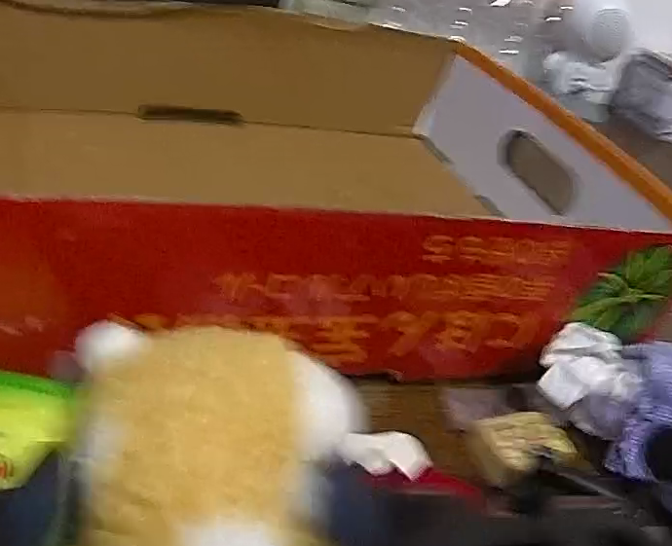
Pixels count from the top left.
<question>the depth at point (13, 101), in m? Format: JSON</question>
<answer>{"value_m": 0.363}</answer>
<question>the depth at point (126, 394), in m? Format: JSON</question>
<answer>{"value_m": 0.134}</answer>
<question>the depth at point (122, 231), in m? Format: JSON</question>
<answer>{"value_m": 0.179}</answer>
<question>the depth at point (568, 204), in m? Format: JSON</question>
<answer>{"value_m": 0.356}</answer>
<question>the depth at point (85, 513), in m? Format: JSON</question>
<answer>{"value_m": 0.117}</answer>
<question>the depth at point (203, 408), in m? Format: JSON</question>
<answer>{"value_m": 0.133}</answer>
